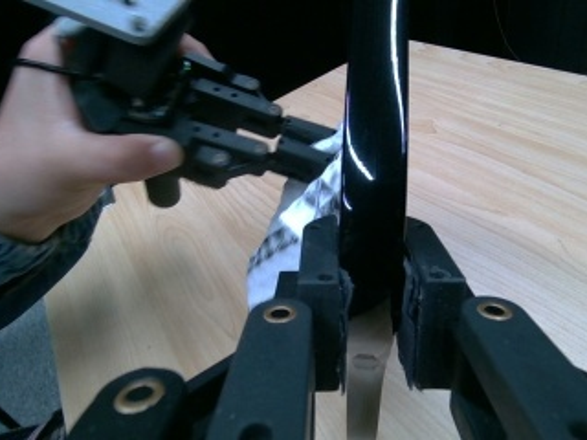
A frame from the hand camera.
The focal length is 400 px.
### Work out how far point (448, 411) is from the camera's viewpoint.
approximately 0.221 m

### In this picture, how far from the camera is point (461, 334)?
approximately 0.066 m

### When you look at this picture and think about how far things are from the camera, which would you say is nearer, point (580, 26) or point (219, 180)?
point (219, 180)

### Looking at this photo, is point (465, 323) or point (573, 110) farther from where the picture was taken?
point (573, 110)

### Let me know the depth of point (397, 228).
approximately 0.082 m

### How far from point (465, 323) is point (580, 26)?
approximately 1.642 m

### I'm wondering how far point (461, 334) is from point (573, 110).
approximately 0.433 m

